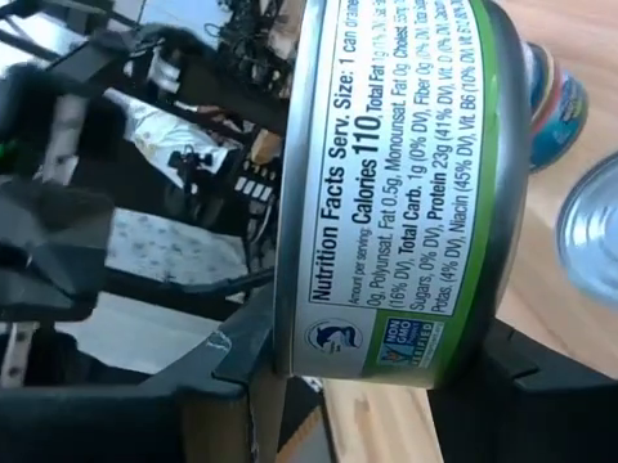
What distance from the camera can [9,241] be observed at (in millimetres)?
195

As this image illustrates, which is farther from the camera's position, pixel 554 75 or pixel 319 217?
pixel 554 75

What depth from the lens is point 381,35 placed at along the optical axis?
64 millimetres

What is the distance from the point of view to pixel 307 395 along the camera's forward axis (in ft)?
2.480

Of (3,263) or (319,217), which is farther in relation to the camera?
(3,263)

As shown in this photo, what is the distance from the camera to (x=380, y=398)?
0.580 metres

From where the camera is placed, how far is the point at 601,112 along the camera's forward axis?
261mm

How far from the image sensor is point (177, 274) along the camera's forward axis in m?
3.424

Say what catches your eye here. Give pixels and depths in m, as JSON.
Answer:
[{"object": "green-edged label", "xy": [392, 193], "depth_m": 0.059}]

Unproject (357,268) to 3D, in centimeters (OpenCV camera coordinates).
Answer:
(0.7, 0.5, 6.3)

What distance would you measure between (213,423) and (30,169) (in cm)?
22.9

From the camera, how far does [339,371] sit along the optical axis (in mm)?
77

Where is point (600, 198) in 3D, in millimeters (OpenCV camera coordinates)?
(152, -17, 213)

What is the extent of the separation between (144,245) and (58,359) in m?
3.501

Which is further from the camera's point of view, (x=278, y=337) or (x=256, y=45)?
(x=256, y=45)

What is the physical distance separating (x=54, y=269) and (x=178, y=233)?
3817 mm

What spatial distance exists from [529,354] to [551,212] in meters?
0.243

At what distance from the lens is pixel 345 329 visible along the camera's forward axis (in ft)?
0.228
